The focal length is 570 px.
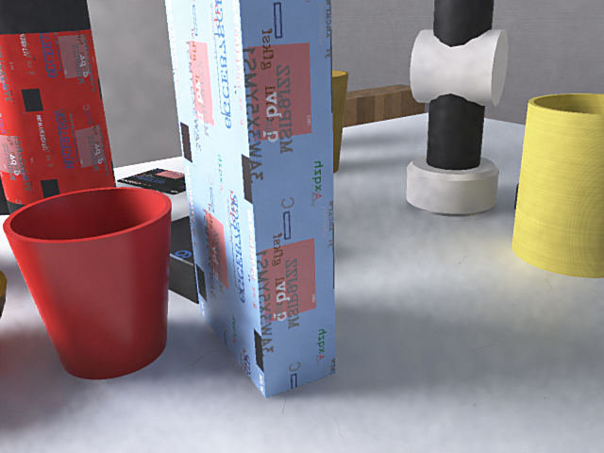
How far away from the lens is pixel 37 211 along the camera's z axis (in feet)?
0.910

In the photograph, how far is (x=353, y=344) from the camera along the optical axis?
288 mm

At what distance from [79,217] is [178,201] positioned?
214 mm

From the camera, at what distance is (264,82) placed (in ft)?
0.668

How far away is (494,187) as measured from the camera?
0.453m

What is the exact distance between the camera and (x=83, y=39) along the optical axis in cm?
37.4

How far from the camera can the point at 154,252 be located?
10.06 inches

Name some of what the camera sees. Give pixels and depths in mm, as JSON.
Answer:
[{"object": "cup", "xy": [99, 276], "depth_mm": 241}, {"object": "card", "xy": [158, 180], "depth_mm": 567}]

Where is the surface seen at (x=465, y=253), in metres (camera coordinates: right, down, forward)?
(0.112, 0.018, 0.386)

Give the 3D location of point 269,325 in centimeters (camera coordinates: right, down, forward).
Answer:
(-1.4, 4.2, 23.9)

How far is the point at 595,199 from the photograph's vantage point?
1.081 ft

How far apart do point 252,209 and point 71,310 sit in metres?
0.097

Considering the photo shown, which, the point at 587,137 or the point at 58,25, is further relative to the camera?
the point at 58,25

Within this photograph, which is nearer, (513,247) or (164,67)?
(513,247)

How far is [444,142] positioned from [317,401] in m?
0.264

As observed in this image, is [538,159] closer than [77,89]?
Yes

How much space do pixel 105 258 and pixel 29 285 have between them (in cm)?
4.3

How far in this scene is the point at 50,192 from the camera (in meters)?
0.383
